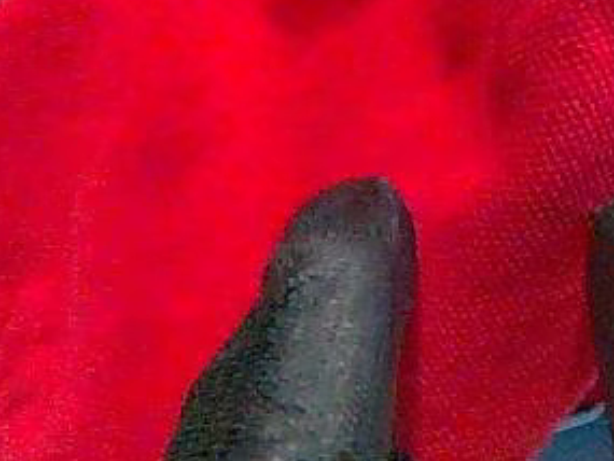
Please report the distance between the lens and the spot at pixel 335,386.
2.5 inches, roughly.
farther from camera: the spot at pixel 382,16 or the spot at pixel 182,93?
The spot at pixel 182,93, I'd say.
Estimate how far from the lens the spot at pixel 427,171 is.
4.7 inches or so.
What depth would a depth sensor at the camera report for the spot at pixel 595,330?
The spot at pixel 595,330 sits about 3.7 inches away.
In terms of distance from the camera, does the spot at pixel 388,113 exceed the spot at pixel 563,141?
Yes
